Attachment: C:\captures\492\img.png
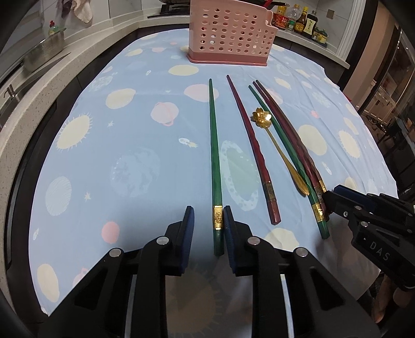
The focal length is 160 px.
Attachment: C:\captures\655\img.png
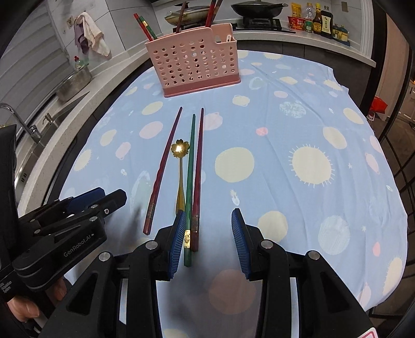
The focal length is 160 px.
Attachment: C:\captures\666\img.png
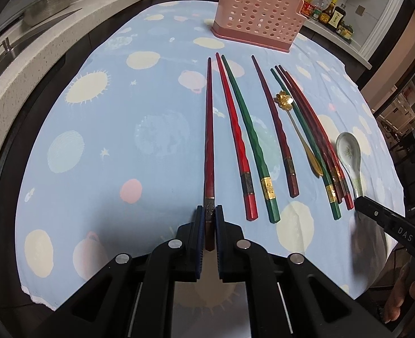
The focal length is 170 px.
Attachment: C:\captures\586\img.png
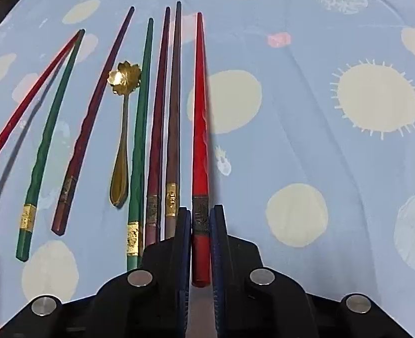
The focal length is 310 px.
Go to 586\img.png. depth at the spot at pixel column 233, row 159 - 184 millimeters.
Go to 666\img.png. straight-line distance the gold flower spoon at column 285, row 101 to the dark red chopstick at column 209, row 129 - 115 millimeters.
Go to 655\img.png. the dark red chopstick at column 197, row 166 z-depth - 214 millimeters.
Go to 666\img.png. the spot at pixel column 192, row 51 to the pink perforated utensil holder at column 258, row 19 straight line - 157 millimeters.
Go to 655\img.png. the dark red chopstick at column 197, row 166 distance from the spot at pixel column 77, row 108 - 471 millimeters.
